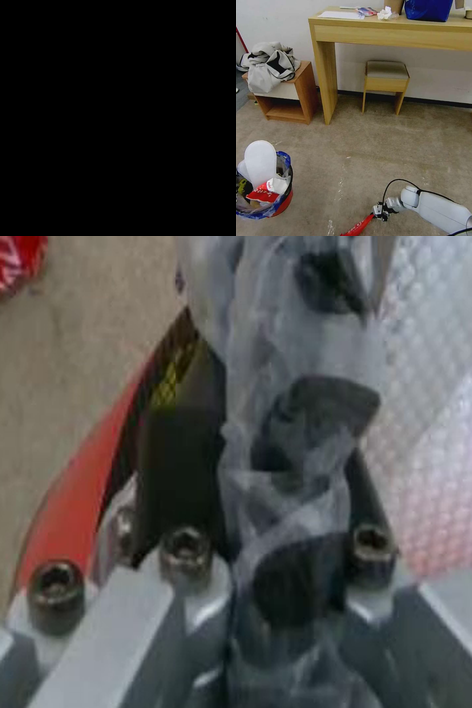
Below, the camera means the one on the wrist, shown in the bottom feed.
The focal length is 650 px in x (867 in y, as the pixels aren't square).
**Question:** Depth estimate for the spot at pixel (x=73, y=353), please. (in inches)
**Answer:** Its depth is about 20.0 inches.

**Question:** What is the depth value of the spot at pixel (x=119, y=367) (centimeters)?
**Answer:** 52.0 centimeters from the camera.

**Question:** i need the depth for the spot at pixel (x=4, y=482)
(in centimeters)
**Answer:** It's roughly 46.4 centimeters from the lens.

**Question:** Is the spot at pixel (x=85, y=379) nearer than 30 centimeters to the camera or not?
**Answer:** No.

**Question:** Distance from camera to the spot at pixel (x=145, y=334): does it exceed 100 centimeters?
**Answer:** No.

